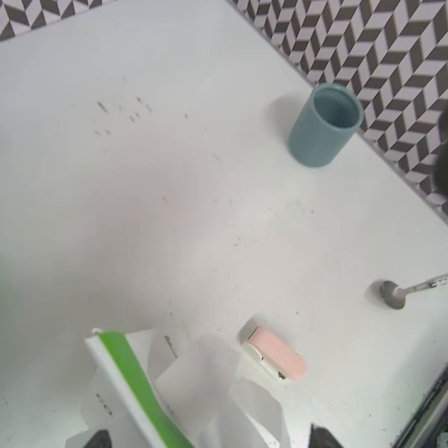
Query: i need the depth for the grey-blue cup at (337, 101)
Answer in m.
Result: 0.416 m
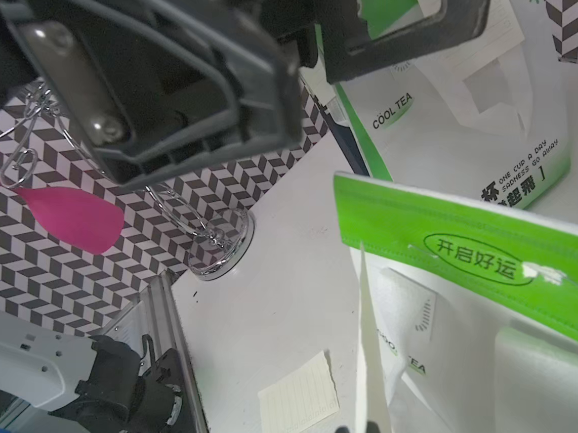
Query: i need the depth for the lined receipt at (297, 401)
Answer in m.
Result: 0.397 m
